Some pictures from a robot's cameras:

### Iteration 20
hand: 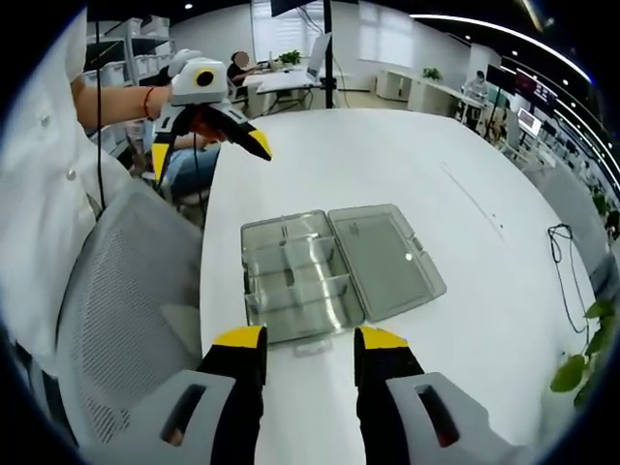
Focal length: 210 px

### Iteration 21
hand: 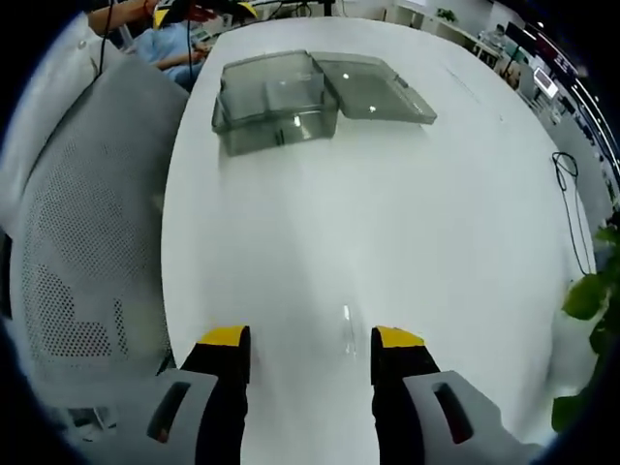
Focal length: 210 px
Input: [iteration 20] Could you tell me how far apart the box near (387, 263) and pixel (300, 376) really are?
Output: about 173 millimeters
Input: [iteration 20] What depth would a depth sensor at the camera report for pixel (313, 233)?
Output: about 298 millimeters
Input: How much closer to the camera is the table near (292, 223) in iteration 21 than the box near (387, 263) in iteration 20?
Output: 87 millimeters
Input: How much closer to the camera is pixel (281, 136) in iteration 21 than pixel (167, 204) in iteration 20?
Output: 86 millimeters
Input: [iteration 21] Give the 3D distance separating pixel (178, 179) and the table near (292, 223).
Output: about 137 millimeters
